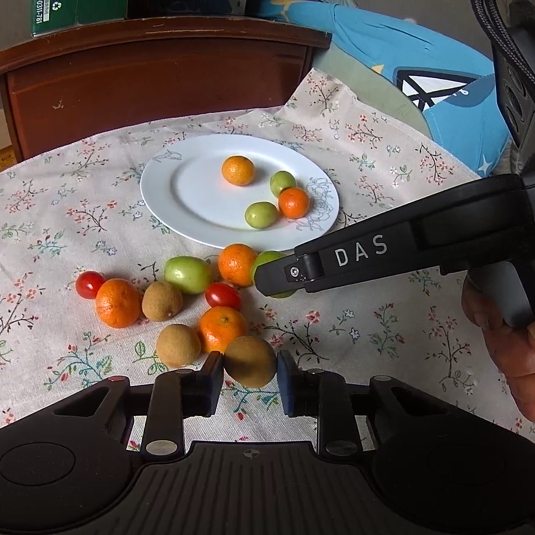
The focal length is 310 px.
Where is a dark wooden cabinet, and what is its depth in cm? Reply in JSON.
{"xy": [153, 82], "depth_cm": 32.1}
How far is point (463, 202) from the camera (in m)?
0.064
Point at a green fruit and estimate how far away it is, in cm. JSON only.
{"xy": [188, 274], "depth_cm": 21.0}
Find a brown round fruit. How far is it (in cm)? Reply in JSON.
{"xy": [250, 361], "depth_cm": 14.0}
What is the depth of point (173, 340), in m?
0.173
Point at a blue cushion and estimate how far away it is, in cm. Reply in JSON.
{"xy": [417, 74], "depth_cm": 27.4}
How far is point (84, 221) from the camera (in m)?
0.255
